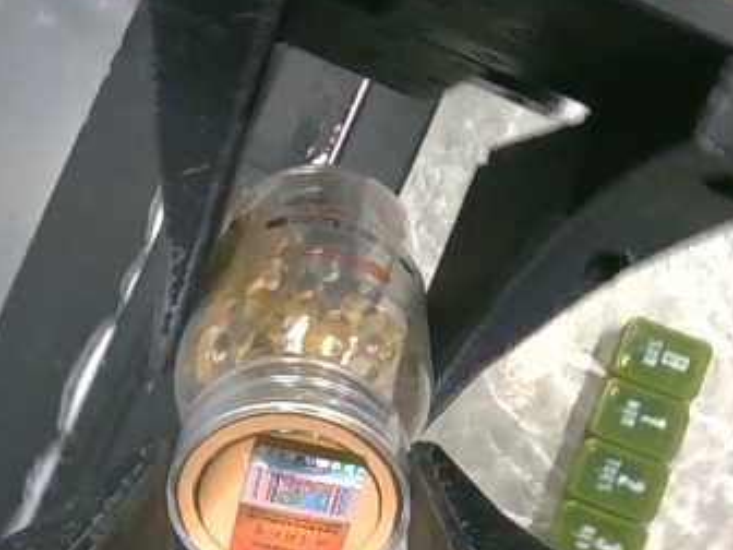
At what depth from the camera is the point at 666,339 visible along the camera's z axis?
395mm

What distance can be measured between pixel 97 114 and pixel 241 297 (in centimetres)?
29.8

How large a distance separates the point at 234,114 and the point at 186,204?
0.024 metres

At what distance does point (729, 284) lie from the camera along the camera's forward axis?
0.426m

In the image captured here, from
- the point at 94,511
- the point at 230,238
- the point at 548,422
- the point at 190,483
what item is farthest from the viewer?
the point at 548,422

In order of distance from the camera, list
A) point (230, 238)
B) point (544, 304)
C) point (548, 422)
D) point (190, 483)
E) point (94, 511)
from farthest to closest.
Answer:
1. point (548, 422)
2. point (230, 238)
3. point (544, 304)
4. point (190, 483)
5. point (94, 511)

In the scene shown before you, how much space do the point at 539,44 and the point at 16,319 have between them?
337 mm

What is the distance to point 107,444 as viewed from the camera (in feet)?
1.307

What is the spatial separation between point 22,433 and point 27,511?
0.037 m

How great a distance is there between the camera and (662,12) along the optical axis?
0.113m

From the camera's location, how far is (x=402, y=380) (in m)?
0.159

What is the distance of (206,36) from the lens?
0.414ft

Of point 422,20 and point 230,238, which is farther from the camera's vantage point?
point 230,238

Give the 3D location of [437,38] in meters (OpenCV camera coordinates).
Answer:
(0.012, -0.040, 0.152)

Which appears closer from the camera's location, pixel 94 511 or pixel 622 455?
pixel 94 511

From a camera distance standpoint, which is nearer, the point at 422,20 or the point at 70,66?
the point at 422,20

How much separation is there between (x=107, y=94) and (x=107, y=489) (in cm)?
34.4

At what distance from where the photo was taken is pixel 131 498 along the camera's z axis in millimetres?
110

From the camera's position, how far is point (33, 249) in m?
0.412

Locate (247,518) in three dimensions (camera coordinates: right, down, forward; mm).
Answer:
(-19, 40, 136)

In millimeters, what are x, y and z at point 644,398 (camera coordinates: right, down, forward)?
(125, 56, 390)

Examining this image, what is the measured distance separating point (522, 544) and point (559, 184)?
0.254 feet

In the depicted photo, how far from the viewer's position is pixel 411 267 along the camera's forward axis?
181mm
